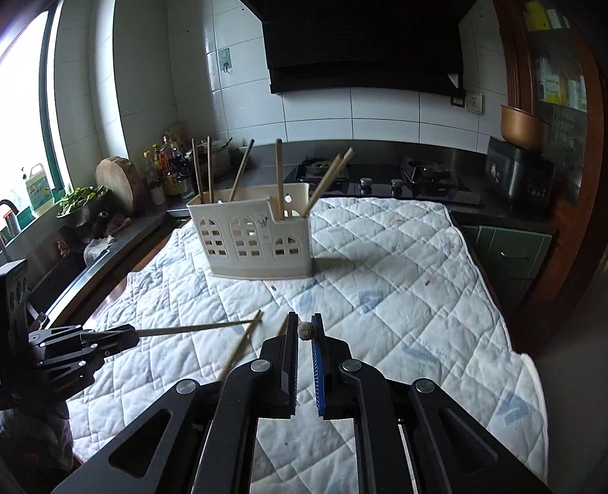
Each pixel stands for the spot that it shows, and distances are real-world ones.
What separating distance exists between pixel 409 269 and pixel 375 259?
6.8cm

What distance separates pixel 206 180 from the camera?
1.095 metres

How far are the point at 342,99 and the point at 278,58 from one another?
0.364m

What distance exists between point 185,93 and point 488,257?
1.674 m

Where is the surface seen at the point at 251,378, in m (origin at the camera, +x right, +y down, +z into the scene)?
(-0.017, 0.044, 0.070)

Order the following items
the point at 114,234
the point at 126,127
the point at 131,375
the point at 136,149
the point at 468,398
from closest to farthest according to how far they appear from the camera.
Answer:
the point at 468,398
the point at 131,375
the point at 114,234
the point at 126,127
the point at 136,149

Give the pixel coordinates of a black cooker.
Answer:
(523,171)

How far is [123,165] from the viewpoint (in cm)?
72.2

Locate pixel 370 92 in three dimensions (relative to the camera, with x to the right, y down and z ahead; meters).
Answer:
(0.309, -0.729, 0.920)

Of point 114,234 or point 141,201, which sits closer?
point 114,234

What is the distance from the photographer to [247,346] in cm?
29.1

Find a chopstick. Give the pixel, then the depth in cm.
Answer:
[306, 331], 10.6 cm

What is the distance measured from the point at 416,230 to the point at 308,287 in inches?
11.46

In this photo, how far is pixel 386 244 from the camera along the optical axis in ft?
1.508

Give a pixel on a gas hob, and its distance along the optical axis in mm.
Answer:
[380,183], 844 mm

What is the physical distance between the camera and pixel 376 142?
3.384 ft

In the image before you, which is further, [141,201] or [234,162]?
[234,162]

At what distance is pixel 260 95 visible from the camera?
1.024 meters

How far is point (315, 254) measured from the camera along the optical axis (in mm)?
454

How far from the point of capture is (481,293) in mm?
314
